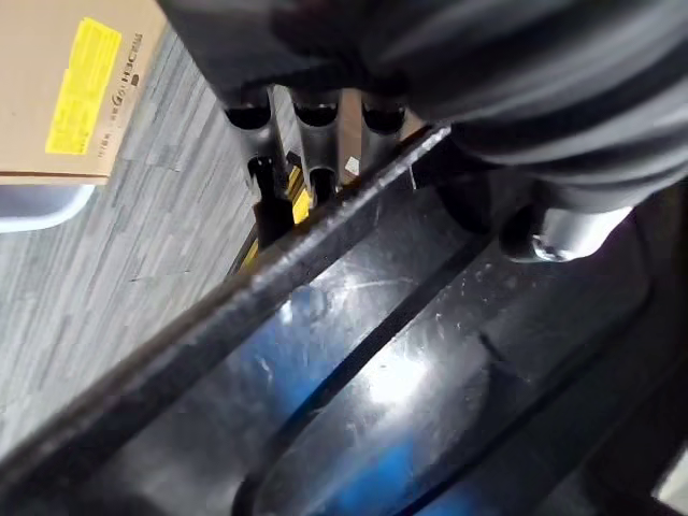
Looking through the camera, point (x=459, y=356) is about 196 mm away.
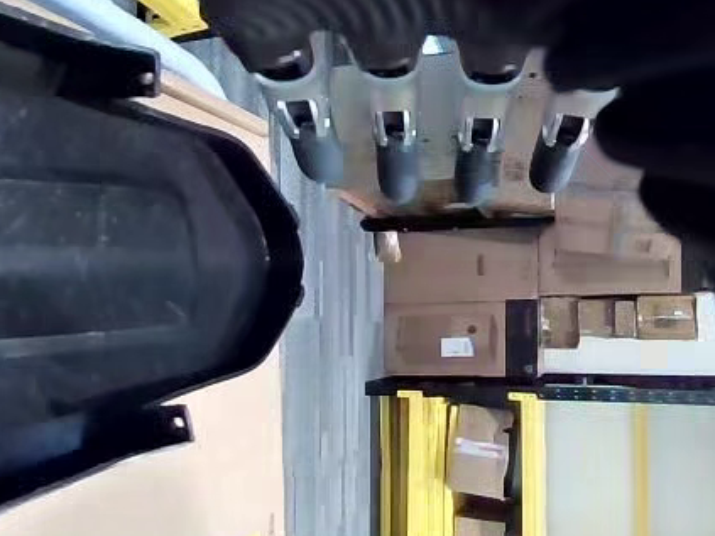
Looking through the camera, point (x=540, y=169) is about 205 mm away.
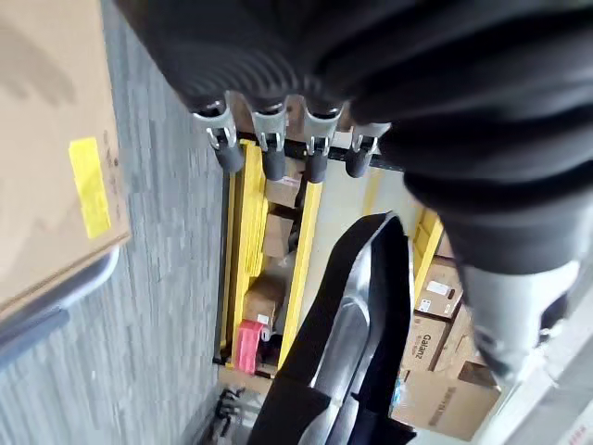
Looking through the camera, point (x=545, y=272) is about 105 mm away.
